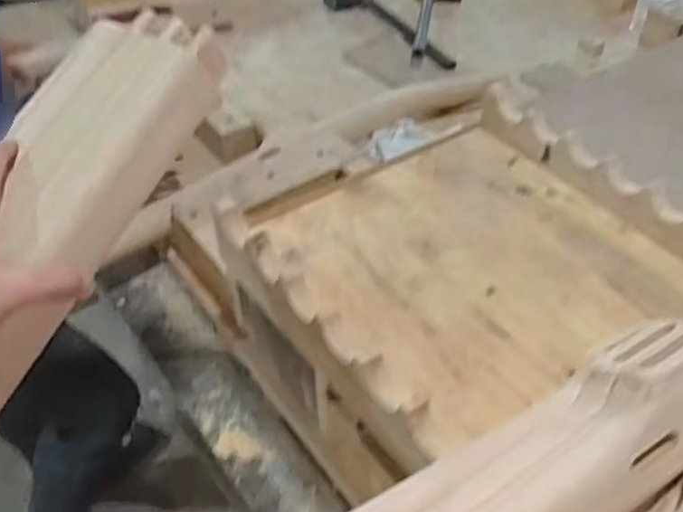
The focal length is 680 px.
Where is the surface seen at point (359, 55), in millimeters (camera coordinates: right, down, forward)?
(33, -348, 1205)

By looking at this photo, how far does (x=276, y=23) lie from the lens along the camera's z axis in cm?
131.5

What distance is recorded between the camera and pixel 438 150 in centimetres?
74.3

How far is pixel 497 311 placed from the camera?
0.561m

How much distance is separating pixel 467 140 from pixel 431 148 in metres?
0.041

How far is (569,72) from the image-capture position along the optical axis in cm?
115.2

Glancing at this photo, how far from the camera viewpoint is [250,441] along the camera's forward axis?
2.296 feet

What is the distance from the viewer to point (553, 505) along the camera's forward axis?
1.055 feet

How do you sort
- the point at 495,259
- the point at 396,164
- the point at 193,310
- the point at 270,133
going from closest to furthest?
the point at 495,259 < the point at 396,164 < the point at 193,310 < the point at 270,133

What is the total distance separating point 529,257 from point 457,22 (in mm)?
839

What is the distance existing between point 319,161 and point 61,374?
20.66 inches

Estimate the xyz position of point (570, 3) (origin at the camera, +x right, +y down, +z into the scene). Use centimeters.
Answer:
(44.9, -49.5, 133.3)

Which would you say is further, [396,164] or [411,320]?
[396,164]

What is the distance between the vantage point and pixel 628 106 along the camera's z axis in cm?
78.4

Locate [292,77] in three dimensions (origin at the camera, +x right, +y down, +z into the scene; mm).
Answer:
(-80, -297, 1162)

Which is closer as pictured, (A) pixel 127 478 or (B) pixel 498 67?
(B) pixel 498 67

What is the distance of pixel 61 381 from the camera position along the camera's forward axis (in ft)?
3.473

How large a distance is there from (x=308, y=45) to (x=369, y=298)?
0.800 metres

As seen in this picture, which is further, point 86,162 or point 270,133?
point 270,133

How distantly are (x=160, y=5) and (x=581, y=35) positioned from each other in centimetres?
75.2

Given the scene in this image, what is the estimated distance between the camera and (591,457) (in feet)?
1.087

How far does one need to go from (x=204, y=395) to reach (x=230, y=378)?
3.5 cm

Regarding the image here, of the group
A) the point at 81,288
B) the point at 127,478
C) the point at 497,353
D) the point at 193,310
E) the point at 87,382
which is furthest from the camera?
the point at 127,478
